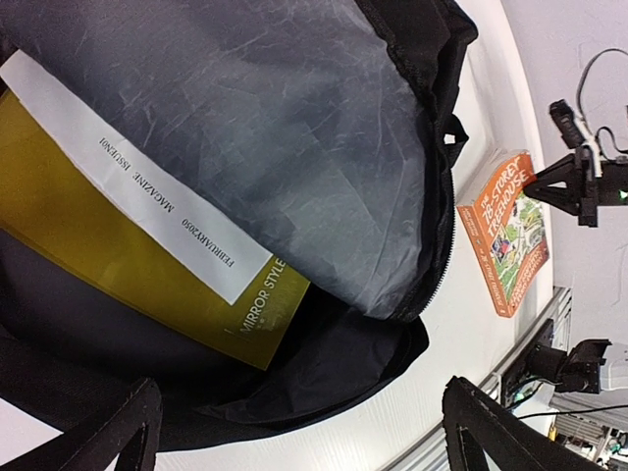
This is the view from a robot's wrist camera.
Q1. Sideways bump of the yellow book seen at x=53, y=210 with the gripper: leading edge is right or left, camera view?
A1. left

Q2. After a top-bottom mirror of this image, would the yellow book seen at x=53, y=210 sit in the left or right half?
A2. left

